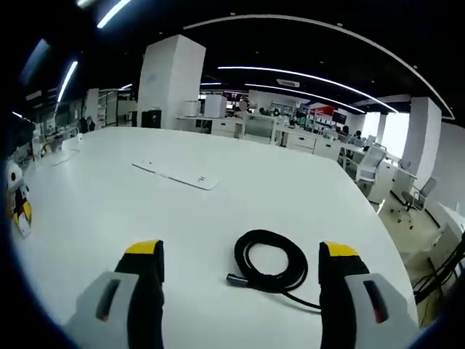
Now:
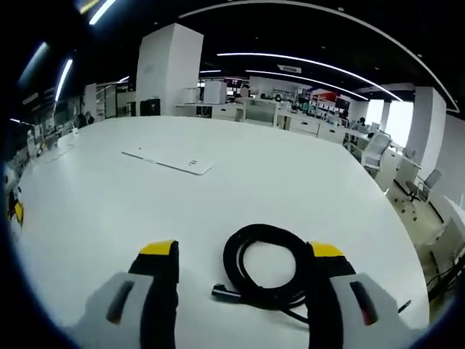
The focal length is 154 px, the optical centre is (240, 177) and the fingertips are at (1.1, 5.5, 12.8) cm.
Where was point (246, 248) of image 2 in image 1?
[250, 248]
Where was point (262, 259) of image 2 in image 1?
[263, 256]
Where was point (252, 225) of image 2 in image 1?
[255, 230]
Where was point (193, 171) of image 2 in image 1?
[201, 187]
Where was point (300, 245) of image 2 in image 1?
[292, 246]
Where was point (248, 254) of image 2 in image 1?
[252, 252]
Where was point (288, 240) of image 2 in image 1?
[284, 243]
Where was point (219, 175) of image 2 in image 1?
[224, 191]
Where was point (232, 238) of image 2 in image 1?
[240, 240]
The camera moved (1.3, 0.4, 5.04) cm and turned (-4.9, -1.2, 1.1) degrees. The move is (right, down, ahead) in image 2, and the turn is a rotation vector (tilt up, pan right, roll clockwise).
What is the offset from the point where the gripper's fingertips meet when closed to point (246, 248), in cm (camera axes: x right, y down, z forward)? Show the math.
In image 1: (250, 248)
Lens distortion: too large to triangulate
Estimated depth ~ 15.2 cm
Right of the camera ~ 0.6 cm
Down from the camera ~ 7.6 cm
From the fingertips = (right, down, depth) - fingertips = (0.6, 7.6, 15.2) - (1.1, 5.5, 12.8) = (-0.5, 2.1, 2.4) cm
Between the fingers? no
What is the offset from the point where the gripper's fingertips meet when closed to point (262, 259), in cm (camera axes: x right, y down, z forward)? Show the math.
In image 1: (263, 256)
Lens distortion: noticeable, but triangulation still works here
Corrected for the turn = (263, 256) rotated by (4.9, 1.2, -1.1) degrees = (267, 240)
Parallax in y = 240 - 259 = -19 px
Pixels from centre = 240 - 177 = 63 px
Depth = (focal length * move down - pixels from centre * move ahead) / parallax = (154 * 0.4 - 63 * 5.04) / (-19) = (61.6 - 317.52) / (-19) = -255.92 / (-19) = 13.5 cm
Right of the camera ~ 2.1 cm
Down from the camera ~ 8.0 cm
From the fingertips = (right, down, depth) - fingertips = (2.1, 8.0, 13.5) - (1.1, 5.5, 12.8) = (1.0, 2.5, 0.7) cm
Between the fingers? no
